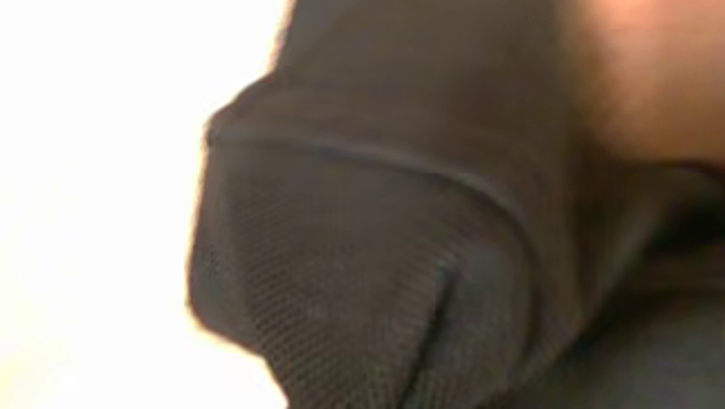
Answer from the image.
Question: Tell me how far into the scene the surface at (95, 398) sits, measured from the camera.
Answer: 266 mm

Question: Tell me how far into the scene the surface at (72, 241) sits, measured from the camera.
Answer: 253 mm

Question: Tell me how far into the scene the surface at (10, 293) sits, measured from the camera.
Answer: 262 mm

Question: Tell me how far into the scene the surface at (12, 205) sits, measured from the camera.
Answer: 254 mm

